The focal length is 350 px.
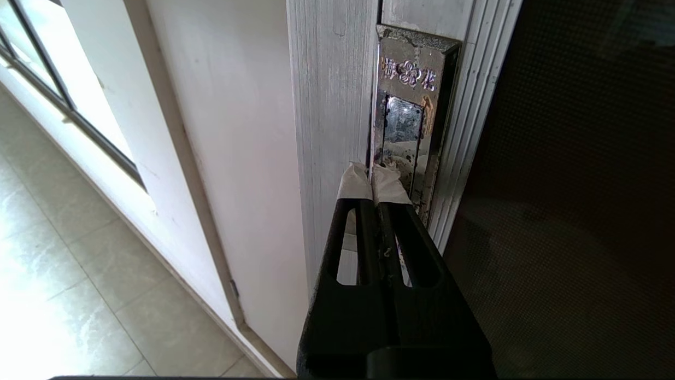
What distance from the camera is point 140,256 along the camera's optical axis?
1828 mm

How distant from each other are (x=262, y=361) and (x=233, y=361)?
0.636ft

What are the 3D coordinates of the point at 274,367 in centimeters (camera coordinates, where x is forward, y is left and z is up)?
(123.8, 21.9, -62.4)

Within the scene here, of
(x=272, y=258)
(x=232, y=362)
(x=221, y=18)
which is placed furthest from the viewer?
(x=232, y=362)

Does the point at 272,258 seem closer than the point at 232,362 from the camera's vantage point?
Yes

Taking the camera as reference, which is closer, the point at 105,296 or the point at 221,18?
the point at 221,18

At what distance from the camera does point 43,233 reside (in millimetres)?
2010

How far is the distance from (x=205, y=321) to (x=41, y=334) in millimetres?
740

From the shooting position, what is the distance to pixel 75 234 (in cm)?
198.1

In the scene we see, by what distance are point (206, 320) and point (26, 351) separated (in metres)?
0.77

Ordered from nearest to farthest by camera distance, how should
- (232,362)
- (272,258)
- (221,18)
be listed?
(221,18)
(272,258)
(232,362)

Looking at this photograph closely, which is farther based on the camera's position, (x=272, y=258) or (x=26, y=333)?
(x=26, y=333)

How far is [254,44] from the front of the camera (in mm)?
456

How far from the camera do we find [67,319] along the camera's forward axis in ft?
5.31

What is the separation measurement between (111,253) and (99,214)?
0.35m

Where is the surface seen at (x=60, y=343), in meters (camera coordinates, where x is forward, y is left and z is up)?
(1.540, 1.203, -0.665)

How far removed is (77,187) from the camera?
2.25 meters

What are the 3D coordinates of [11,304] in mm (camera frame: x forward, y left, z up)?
(1702, 1556, -548)

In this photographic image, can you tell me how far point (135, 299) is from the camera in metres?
1.66

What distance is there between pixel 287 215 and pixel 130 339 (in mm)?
1333

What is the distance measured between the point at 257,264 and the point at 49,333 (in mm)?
1365

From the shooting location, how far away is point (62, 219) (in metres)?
2.07

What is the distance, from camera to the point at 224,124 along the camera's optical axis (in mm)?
616
